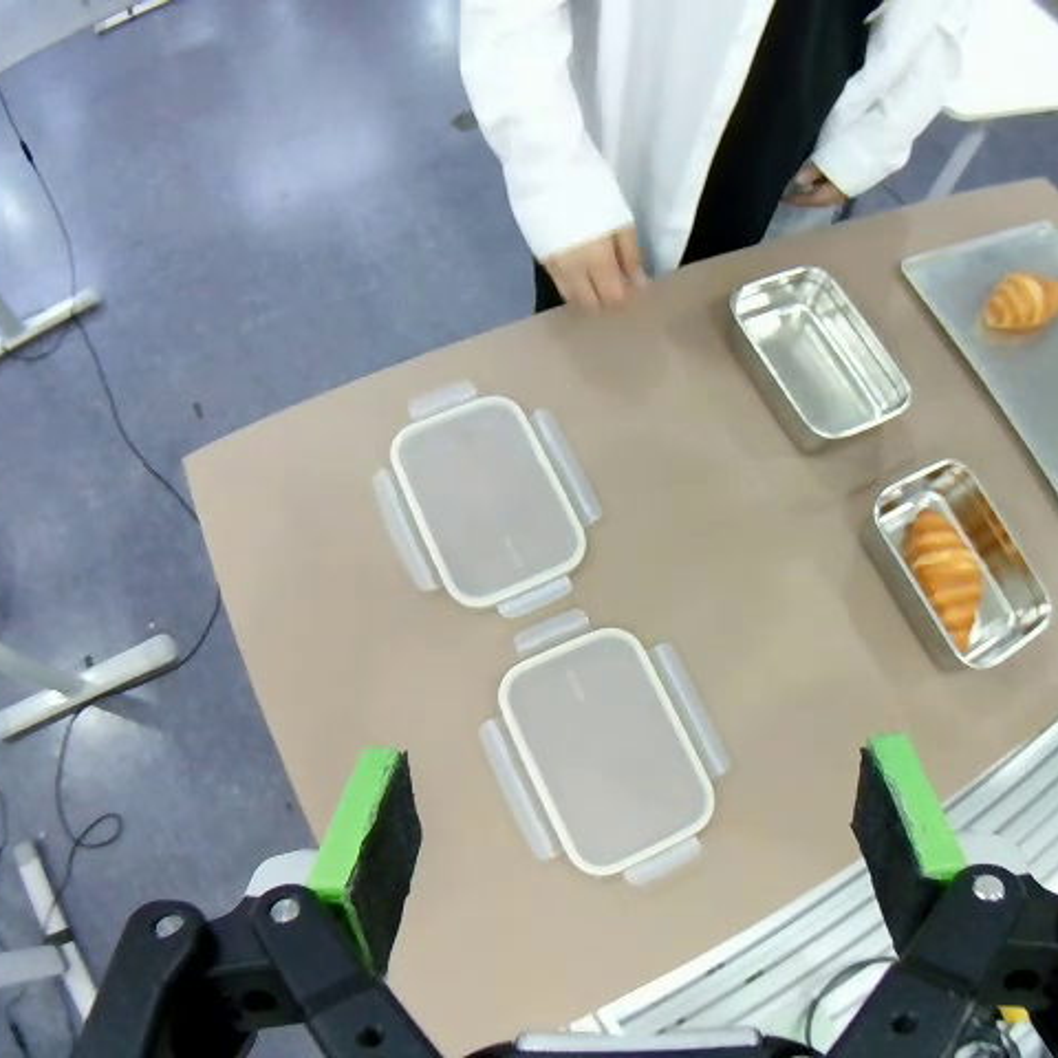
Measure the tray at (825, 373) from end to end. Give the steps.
True size ≈ 18.4 cm
Edge pixels: (763, 281), (863, 431)
Size in the image = √((863 - 763)² + (431 - 281)²) = 180 px
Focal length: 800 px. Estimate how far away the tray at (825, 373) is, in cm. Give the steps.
Depth = focal length · true size / size in the image = 800 · 18.4 / 180 = 81.8 cm
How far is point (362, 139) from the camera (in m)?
1.96
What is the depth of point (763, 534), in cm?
72.8
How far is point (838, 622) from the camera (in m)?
0.71
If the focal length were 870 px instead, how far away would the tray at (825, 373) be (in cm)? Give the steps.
Depth = focal length · true size / size in the image = 870 · 18.4 / 180 = 88.9 cm
